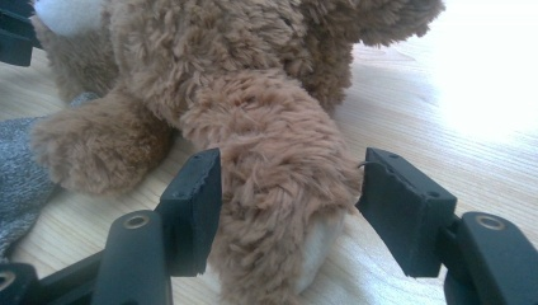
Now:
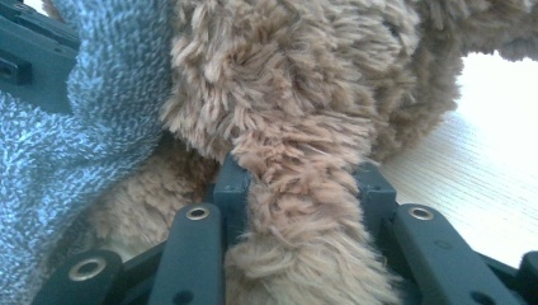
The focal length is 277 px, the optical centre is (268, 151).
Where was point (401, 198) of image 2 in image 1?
hidden
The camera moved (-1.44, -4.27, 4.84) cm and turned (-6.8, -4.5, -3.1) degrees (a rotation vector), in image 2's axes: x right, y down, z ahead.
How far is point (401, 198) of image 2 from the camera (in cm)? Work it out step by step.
In image 1: hidden, so can't triangulate
Estimated depth ≈ 13.0 cm
